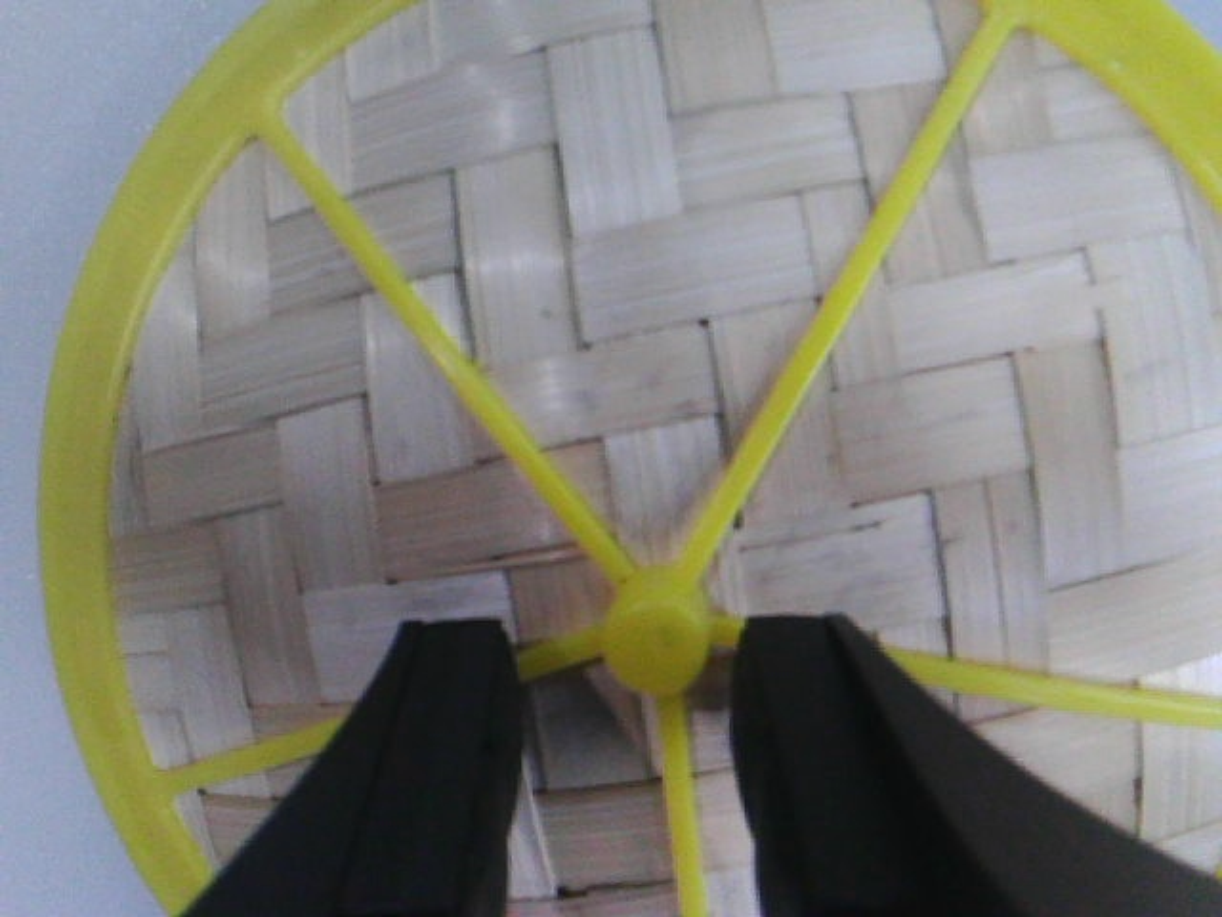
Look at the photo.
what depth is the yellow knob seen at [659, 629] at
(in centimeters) 12.2
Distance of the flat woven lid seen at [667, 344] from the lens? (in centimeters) 13.4
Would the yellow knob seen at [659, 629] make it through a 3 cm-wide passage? Yep
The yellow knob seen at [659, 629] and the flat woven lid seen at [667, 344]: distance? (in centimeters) 4.0
